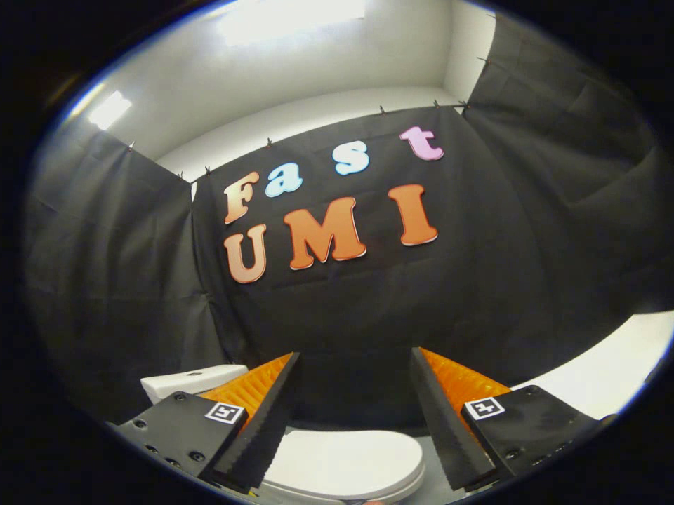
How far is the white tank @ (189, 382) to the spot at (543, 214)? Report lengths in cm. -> 153.0 centimeters
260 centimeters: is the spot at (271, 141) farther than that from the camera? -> no
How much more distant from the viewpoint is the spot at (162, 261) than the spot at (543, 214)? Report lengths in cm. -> 43.6 centimeters
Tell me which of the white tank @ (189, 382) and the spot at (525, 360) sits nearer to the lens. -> the white tank @ (189, 382)
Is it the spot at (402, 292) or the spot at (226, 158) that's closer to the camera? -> the spot at (402, 292)
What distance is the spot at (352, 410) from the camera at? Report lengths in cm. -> 96.2 centimeters
